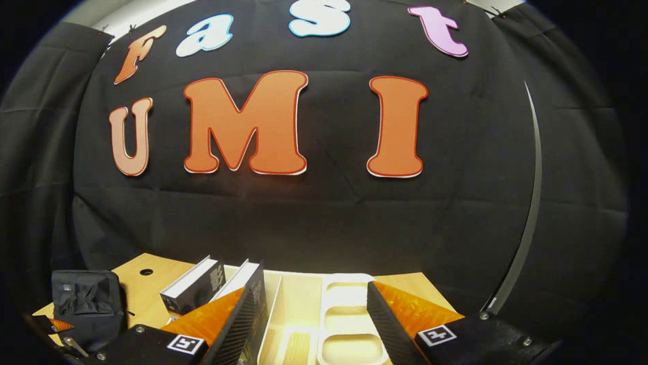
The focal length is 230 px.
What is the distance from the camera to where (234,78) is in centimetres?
51.2

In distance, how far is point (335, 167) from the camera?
56.1cm

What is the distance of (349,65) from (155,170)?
0.699 meters

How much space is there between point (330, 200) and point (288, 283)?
26.9 cm

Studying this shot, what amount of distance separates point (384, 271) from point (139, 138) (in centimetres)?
97.1

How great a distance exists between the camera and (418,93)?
0.528 metres

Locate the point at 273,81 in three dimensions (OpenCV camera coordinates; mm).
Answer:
(-124, -301, 510)

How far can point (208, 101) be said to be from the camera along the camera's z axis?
0.516 meters

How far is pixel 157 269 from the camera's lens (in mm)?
566

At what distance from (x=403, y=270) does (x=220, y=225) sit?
0.614m

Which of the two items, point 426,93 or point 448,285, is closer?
point 426,93

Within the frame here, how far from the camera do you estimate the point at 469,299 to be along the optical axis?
0.680m

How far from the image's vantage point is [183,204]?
1.939 feet

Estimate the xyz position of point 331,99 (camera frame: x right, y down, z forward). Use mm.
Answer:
(23, -239, 527)

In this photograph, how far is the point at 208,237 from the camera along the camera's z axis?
2.025ft

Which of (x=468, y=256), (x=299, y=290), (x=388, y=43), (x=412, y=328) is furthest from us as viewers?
(x=468, y=256)

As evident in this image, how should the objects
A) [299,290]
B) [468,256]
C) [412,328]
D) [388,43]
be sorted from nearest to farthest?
[412,328], [299,290], [388,43], [468,256]

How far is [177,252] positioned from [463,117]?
109.9 centimetres

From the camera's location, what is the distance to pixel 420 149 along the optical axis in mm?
558

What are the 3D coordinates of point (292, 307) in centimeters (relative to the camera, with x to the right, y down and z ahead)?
(-6.2, 31.2, 40.8)

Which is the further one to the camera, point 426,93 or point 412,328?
point 426,93

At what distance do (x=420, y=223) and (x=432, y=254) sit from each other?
0.487 feet
